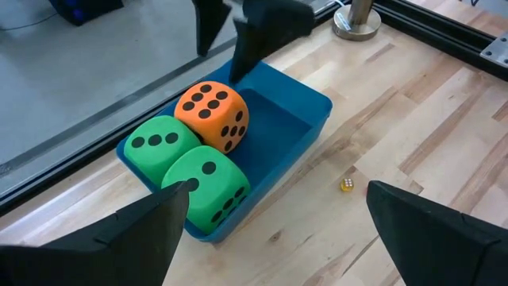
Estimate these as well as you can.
Depth-wise, along the approach, the orange-red die lies in front of the fingers by 231 mm.
The left/right gap between the gripper fingers and the orange-red die measures 67 mm to the left.
